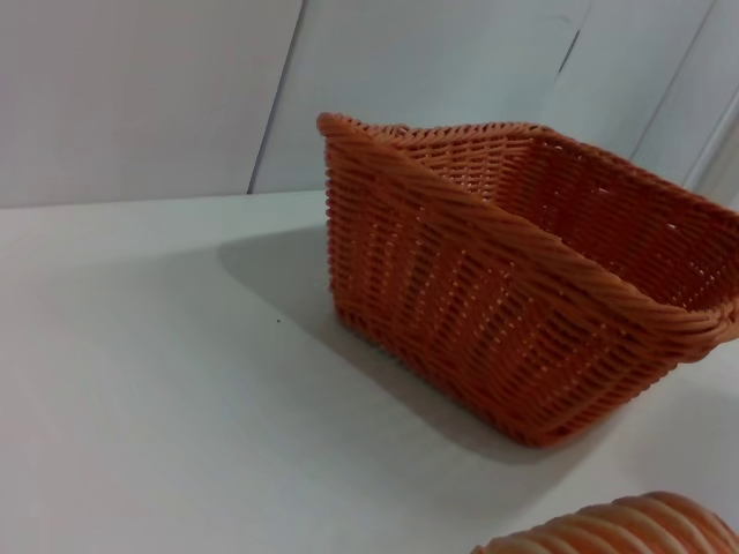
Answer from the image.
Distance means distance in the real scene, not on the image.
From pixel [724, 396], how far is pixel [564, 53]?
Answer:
approx. 38.9 cm
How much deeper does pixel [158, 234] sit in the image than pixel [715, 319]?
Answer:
approx. 13.1 cm
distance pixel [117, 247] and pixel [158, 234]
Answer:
approx. 3.1 cm
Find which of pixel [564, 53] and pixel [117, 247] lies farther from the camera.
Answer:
pixel [564, 53]
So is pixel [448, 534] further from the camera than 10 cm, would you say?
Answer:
yes
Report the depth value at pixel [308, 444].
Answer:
approx. 26.9 cm
